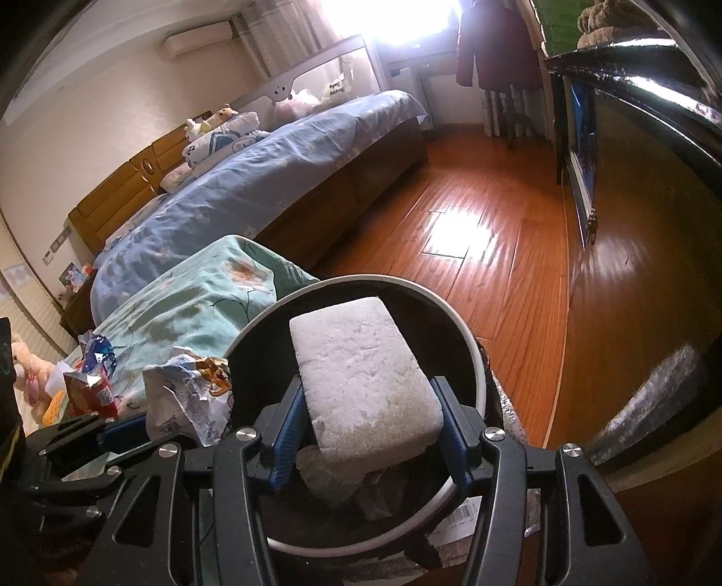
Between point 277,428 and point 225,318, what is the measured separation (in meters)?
0.220

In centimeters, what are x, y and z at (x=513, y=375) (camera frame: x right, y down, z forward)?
(33.9, 15.2, 57.3)

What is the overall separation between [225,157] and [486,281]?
5.439ft

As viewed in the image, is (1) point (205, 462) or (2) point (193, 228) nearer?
(1) point (205, 462)

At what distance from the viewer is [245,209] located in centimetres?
68.8

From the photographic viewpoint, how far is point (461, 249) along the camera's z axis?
0.917 m

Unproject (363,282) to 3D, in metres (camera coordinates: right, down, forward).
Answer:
(-0.002, -0.021, 0.213)

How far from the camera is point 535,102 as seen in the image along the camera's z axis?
1283mm

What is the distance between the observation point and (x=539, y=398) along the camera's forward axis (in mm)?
510

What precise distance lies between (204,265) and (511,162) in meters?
1.637

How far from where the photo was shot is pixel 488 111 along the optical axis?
5.008 ft

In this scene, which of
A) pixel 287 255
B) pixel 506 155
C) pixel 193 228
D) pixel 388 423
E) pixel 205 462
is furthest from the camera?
pixel 506 155

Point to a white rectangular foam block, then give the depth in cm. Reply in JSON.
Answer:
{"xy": [361, 374], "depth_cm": 10.6}

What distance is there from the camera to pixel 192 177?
5.305 ft

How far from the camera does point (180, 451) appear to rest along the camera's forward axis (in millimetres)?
63

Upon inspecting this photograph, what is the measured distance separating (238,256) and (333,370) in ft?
0.952

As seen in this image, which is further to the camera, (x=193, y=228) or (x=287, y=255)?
(x=287, y=255)

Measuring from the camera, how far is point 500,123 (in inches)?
61.05
